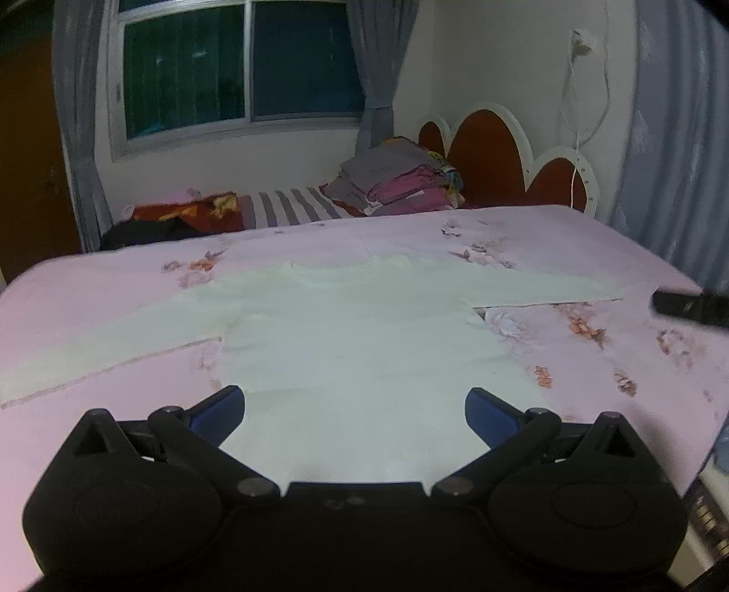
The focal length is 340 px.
What's the camera's distance to the point at (323, 151)? Give it in centimetres. Number only.
193.8
If I'm looking through this camera, how far away is the bed near (570, 237)? Give it in centimetres. Number only.
77.1
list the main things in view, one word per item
shirt, gripper, bedspread, curtains, window, headboard, clothes, cable
Say the depth of the point at (429, 188). Give it in centimetres. Number only.
156.2
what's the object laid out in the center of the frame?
It's a white long-sleeved shirt.
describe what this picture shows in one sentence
A white long-sleeved shirt lies spread out on a pink floral cover in a bedroom, with a black two-fingered gripper in the foreground and a window, curtains and piled fabrics behind.
Compare the point at (515, 441) with the point at (304, 128): which one is closer to the camera?
point at (515, 441)
